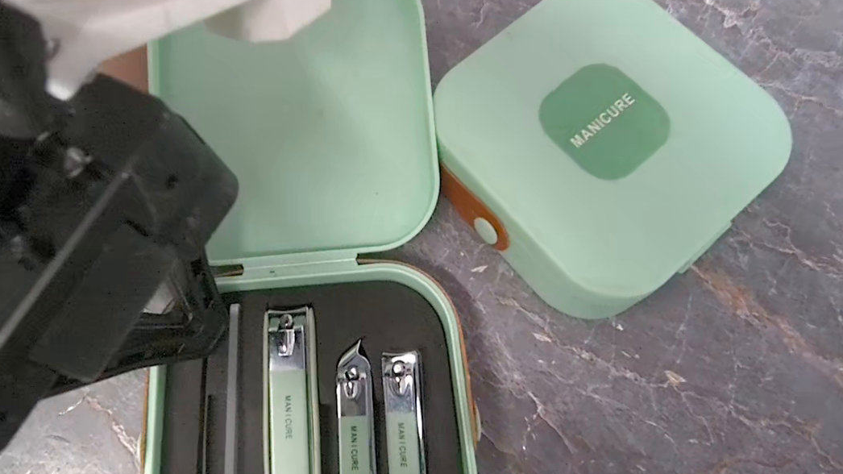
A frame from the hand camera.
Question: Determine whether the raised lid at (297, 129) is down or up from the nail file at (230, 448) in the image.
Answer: up

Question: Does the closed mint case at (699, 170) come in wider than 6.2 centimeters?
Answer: yes

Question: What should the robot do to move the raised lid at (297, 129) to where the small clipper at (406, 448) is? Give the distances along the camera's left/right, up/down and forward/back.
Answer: 3.9 centimeters to the right, 10.7 centimeters down, 3.0 centimeters back

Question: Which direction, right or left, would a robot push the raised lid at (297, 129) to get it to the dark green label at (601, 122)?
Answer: right

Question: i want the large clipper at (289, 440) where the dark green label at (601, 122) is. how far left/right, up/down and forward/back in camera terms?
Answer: 11.5 centimeters to the right, 10.5 centimeters up, 2.1 centimeters forward

